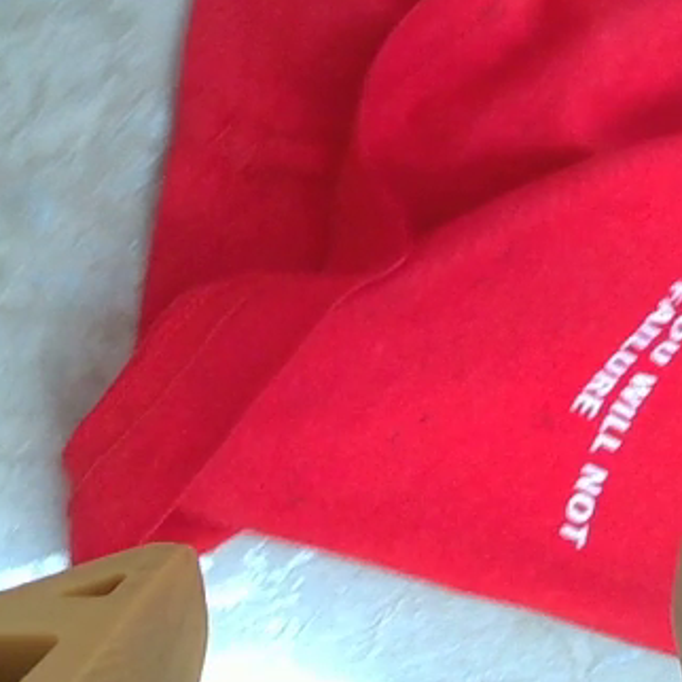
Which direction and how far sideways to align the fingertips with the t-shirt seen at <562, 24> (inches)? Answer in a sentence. The side offset from the fingertips to the t-shirt seen at <562, 24> works out to 1.2 in to the right.
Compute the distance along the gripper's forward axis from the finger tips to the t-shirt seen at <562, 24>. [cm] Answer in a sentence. The approach depth from the fingertips to the t-shirt seen at <562, 24> is about 13.0 cm.
